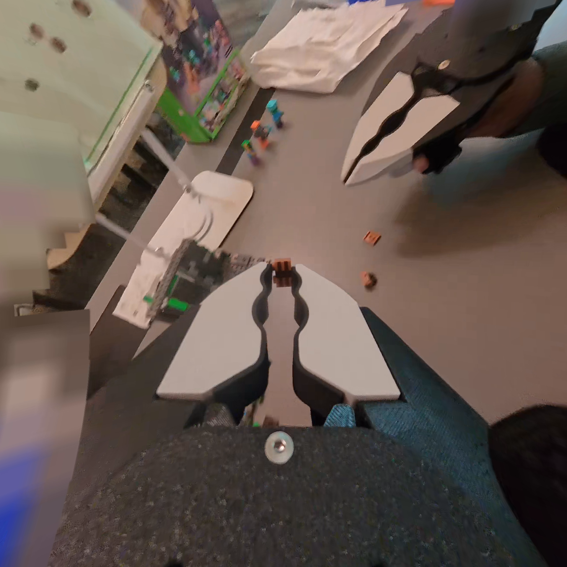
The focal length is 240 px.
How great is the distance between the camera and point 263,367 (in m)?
0.073

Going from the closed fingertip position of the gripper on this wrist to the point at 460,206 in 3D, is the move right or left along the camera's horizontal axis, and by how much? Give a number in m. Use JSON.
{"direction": "right", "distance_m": 0.204}

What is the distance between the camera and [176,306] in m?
0.287

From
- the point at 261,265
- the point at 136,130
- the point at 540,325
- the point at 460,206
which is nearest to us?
the point at 261,265

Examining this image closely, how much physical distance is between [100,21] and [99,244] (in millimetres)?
2053

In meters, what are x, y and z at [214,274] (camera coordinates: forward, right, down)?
(0.367, -0.106, -0.014)

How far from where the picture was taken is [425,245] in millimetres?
273

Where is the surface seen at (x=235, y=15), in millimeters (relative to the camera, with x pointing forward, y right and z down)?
(2402, -488, -2709)

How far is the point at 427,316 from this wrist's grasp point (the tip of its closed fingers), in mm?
189

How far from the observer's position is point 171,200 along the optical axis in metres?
0.498

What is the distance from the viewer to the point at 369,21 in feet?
1.333

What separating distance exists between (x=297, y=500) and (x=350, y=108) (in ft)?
1.607

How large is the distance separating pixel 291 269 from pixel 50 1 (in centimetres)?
39.8

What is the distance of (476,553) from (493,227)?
306mm

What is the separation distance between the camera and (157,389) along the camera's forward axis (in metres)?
0.063

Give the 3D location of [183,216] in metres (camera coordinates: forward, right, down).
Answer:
(0.448, -0.188, -0.125)

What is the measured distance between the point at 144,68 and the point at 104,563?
0.443 m

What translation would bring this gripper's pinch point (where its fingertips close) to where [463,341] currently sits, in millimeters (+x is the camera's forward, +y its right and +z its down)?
(85, 174, 65)

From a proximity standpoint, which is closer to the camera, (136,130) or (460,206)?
(460,206)

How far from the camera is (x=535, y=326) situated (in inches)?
8.37

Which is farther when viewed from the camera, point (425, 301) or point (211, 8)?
point (211, 8)

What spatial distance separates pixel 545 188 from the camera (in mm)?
247

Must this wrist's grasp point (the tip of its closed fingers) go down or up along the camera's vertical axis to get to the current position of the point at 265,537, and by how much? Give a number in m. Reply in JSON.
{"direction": "down", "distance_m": 0.050}

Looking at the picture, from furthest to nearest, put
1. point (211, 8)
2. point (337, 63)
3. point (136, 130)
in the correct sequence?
point (211, 8), point (337, 63), point (136, 130)

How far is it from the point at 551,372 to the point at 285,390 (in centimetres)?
24.1

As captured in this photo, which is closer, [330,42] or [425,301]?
[425,301]

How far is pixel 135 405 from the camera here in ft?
0.195
